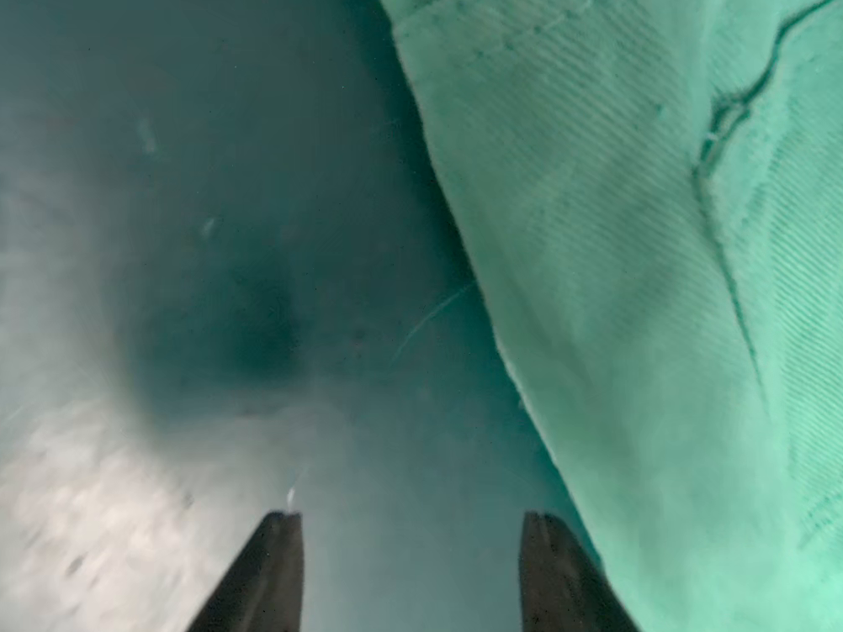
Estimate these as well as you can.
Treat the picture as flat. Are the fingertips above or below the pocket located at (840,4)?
The fingertips appear below the pocket located at (840,4) in the picture.
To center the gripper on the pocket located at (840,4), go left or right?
Easy: right.
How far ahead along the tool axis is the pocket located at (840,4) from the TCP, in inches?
2.2 inches forward.
